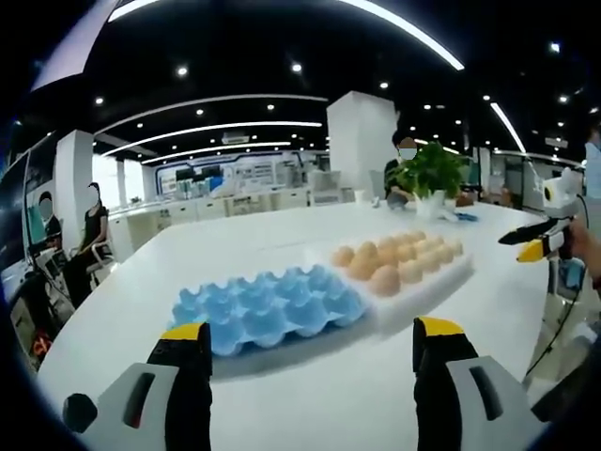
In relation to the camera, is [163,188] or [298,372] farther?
[163,188]

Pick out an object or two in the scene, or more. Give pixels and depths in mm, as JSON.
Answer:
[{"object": "blue egg tray", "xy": [268, 310], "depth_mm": 211}, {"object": "long white table", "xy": [282, 235], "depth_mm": 638}, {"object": "white tray", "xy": [441, 282], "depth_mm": 247}]

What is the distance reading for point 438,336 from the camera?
0.235 feet

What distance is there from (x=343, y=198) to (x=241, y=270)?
296.3 centimetres

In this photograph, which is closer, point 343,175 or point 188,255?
point 188,255

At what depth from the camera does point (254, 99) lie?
3581 millimetres

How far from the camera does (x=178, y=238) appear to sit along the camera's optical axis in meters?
0.676

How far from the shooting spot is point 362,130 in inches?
125.33

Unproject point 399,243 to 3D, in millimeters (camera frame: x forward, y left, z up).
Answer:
(386, -193, -28)

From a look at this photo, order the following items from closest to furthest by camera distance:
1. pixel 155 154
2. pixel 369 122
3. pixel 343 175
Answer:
pixel 369 122, pixel 343 175, pixel 155 154

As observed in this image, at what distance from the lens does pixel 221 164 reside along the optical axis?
17.034 feet

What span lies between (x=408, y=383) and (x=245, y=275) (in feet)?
1.098

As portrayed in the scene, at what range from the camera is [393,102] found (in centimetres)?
342.0

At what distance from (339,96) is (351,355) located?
14.942 feet

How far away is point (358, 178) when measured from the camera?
336.7cm

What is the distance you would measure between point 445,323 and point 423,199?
0.840 meters

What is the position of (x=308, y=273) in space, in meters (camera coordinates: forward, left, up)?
(0.319, -0.002, -0.071)

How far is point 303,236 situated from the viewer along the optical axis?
0.616 metres
